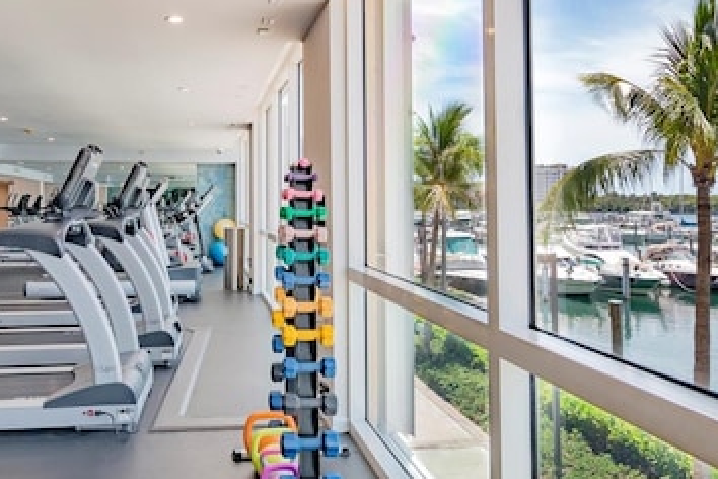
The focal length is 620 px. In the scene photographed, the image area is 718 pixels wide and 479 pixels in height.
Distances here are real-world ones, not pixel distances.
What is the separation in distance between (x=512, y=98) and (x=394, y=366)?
1.95 m

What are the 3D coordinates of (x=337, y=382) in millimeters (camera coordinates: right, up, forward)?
(-130, -838, 3572)

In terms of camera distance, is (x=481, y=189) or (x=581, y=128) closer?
(x=581, y=128)

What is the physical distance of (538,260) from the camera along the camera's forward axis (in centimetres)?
182

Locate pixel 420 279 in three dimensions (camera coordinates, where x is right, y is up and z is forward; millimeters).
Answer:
(273, -190, 2902)

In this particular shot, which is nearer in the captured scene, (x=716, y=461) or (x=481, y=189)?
(x=716, y=461)

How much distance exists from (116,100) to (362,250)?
520 cm

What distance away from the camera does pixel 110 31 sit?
15.4 feet

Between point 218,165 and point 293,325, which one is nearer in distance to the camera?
point 293,325

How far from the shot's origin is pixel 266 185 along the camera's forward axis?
8.29 m

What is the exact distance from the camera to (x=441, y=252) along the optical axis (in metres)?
2.69

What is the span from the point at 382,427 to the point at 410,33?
208 centimetres

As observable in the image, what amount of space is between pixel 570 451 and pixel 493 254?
0.56 m

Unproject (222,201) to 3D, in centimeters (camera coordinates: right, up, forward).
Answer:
(-347, 92, 1548)

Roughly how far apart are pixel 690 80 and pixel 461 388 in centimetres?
147

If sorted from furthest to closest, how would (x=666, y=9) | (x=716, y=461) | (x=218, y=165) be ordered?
(x=218, y=165)
(x=666, y=9)
(x=716, y=461)

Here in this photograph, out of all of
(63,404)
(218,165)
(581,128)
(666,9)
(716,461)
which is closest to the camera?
(716,461)

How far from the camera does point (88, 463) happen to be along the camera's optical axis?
2883 mm

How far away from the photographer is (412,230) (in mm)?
3165

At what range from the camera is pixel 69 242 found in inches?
153

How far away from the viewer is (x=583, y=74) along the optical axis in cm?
163

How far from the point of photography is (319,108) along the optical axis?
3.91m

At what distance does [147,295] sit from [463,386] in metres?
3.47
